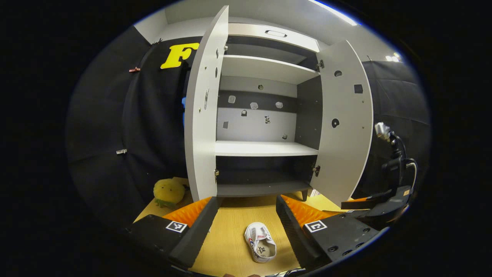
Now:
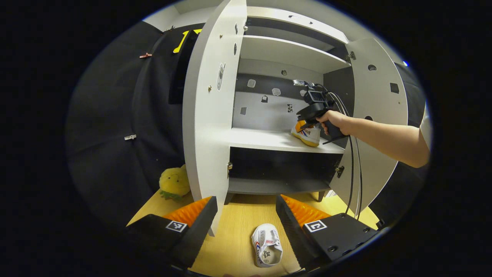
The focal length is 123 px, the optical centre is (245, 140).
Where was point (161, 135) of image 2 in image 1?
[150, 148]
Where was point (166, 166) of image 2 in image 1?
[157, 178]
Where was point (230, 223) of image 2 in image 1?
[222, 224]
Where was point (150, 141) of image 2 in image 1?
[140, 155]
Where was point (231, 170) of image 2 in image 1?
[218, 176]
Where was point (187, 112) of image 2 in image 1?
[188, 127]
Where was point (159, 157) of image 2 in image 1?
[149, 170]
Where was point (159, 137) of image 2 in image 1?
[149, 150]
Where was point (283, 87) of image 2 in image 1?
[260, 101]
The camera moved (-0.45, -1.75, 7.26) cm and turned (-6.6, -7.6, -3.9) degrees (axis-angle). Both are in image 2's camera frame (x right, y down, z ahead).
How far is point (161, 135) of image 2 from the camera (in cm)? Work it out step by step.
In image 1: (150, 148)
Lens distortion: too large to triangulate
Depth by eye: about 70.5 cm
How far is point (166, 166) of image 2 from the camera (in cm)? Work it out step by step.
In image 1: (157, 178)
Lens distortion: too large to triangulate
Depth by eye: about 76.6 cm
